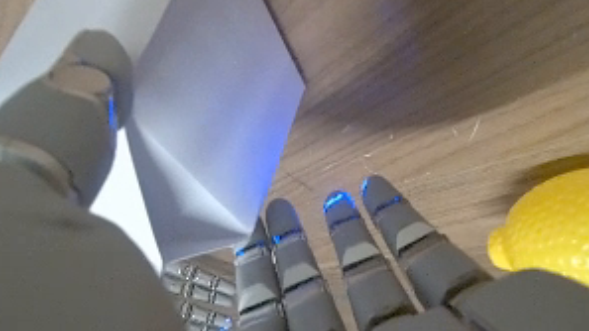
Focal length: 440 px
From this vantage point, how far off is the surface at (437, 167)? 24.2 centimeters
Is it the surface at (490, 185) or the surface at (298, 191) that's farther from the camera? The surface at (298, 191)
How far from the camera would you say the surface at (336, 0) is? 17.7 centimeters
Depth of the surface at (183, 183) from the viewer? 13.9 centimeters
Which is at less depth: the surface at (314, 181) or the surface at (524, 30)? The surface at (524, 30)
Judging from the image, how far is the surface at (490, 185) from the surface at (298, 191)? 13.0 centimeters
